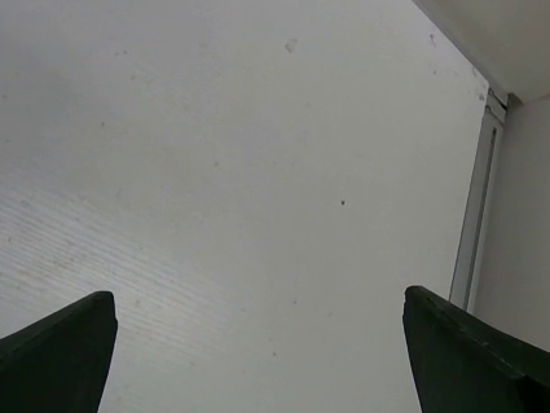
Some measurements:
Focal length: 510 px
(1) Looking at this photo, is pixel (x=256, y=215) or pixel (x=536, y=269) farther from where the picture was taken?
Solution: pixel (x=536, y=269)
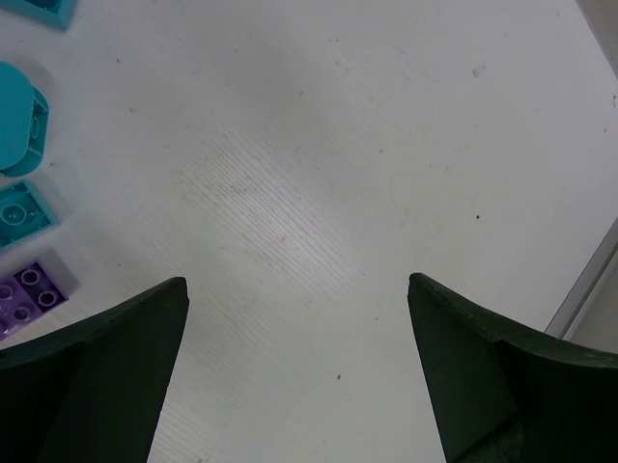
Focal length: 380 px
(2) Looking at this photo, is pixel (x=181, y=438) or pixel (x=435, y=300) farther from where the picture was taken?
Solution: pixel (x=181, y=438)
